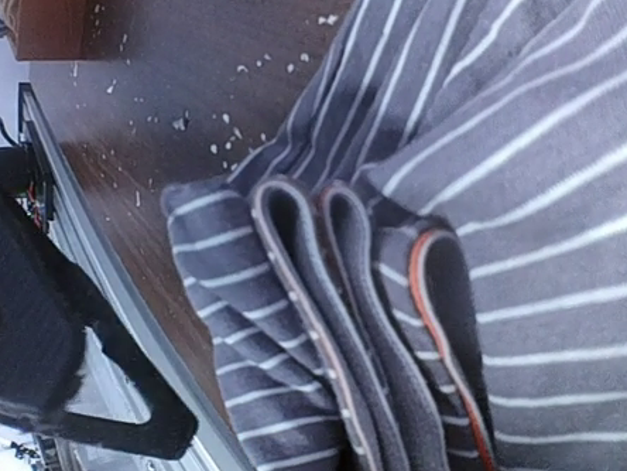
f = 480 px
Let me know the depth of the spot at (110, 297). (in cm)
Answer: 29.8
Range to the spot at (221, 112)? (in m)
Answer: 0.151
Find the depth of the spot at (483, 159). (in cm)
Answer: 7.6
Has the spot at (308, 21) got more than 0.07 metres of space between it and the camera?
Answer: Yes
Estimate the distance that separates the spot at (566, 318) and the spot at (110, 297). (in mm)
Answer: 290
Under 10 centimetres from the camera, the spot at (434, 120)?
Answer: Yes
